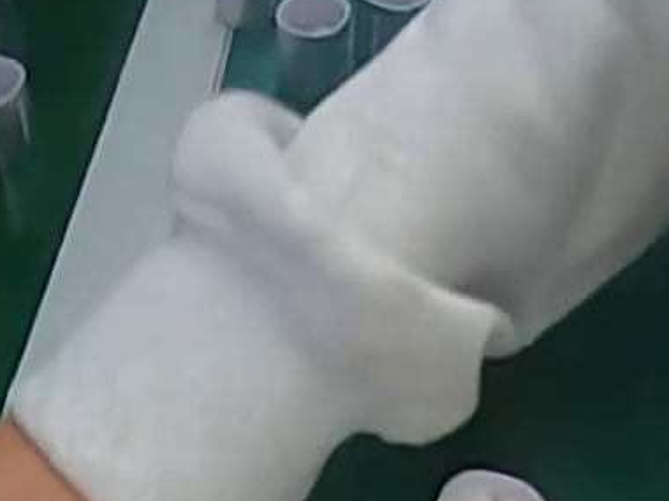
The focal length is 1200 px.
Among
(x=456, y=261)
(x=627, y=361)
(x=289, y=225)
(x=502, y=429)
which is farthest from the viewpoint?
(x=627, y=361)

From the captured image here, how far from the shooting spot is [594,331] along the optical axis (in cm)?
40.4

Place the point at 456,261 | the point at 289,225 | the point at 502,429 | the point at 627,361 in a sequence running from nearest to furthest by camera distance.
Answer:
the point at 289,225 → the point at 456,261 → the point at 502,429 → the point at 627,361

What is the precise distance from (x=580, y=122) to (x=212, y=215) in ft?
0.292

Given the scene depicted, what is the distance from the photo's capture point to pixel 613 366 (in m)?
0.400

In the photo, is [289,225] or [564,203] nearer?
[289,225]

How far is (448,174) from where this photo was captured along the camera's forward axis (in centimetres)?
27.2

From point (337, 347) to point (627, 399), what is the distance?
6.55 inches

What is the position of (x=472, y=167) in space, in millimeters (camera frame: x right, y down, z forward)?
(31, -19, 272)

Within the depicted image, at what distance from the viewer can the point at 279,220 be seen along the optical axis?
25.2 cm

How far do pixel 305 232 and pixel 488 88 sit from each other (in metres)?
0.060

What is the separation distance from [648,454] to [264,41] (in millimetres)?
257

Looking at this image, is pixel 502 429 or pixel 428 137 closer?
pixel 428 137

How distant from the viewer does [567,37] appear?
277mm

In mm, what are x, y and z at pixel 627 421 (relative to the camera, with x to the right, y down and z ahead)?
(93, 54, 386)

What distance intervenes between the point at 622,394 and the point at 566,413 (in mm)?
24

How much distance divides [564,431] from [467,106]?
0.141 m

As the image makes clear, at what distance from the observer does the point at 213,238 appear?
266mm

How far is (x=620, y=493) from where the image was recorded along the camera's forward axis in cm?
36.9

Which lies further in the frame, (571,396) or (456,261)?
(571,396)

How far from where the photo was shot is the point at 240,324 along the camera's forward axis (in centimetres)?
26.4

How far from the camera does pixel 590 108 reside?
28.0 centimetres

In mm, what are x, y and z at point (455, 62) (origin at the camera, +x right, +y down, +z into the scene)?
(28, -44, 280)
